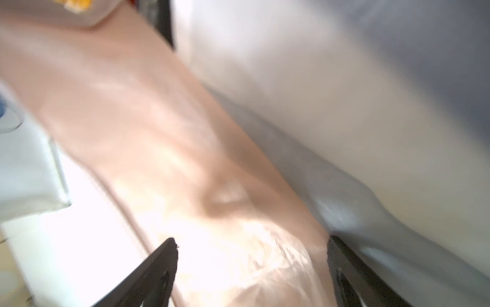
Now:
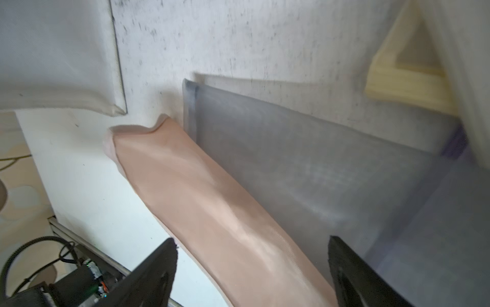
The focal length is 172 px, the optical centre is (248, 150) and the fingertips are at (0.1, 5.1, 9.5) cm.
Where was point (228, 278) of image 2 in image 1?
out of view
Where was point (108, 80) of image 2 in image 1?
[51, 183]
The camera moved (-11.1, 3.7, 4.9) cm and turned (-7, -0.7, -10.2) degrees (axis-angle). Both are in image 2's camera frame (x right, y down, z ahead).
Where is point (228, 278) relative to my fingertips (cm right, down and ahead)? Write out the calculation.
Same point in image 1: out of view, so can't triangulate
Depth ≈ 15.5 cm
Right of the camera ≈ -1.8 cm
Down from the camera ≈ 10.8 cm
From the fingertips = (right, down, depth) - fingertips = (-1.8, 10.8, 15.5) - (0.1, 5.1, 9.5) = (-1.9, 5.7, 6.0) cm
Between the fingers? no
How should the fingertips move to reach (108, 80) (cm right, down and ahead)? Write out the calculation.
Same point in image 1: (51, 183)
Lens distortion: small
Corrected for the turn = (51, 183) rotated by (7, 0.7, 10.2) degrees = (56, 127)
Disparity in x = 56 - 108 = -52 px
Pixels from centre = 56 - 248 = -192 px
Depth = (focal length × move right - pixels from centre × move ahead) / disparity = (172 × (-11.1) - (-192) × 4.9) / (-52) = (-1909.2 - (-940.8)) / (-52) = -968.4 / (-52) = 18.6 cm
Right of the camera ≈ -15.3 cm
Down from the camera ≈ -7.1 cm
From the fingertips = (right, down, depth) - fingertips = (-15.3, -7.1, 18.6) - (0.1, 5.1, 9.5) = (-15.4, -12.2, 9.1) cm
Between the fingers? no
